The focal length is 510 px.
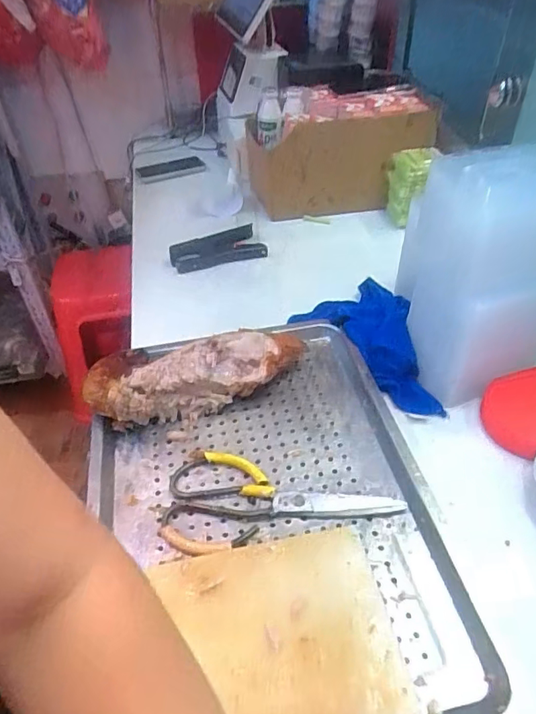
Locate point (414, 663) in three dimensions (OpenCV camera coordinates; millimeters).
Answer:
(118, 249, 410)

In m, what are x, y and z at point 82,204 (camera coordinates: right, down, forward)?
(-0.668, -0.552, 1.828)

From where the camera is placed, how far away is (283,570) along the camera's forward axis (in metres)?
0.46

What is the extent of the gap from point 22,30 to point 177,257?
92.7 cm

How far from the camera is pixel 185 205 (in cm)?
121.5

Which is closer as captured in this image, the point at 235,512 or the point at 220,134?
the point at 235,512

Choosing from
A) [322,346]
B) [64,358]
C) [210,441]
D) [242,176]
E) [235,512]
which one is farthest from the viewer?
[64,358]

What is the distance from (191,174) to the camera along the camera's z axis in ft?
4.10

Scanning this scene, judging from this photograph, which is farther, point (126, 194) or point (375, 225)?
point (126, 194)

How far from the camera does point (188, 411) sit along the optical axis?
0.62m

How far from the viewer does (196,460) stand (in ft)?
1.89

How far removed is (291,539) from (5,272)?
1.39 meters

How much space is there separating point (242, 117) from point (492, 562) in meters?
1.10

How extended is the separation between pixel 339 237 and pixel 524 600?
708 millimetres

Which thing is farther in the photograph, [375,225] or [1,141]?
[1,141]

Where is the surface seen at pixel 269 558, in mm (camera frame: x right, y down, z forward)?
(2, 186, 467)

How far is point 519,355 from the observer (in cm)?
64.9

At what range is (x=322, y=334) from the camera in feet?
2.34

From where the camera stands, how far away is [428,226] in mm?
626

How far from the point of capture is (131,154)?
1.54 meters

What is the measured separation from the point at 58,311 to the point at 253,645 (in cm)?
138.0

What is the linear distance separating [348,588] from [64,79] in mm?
1765

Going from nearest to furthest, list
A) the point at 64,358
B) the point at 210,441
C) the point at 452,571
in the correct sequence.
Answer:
1. the point at 452,571
2. the point at 210,441
3. the point at 64,358
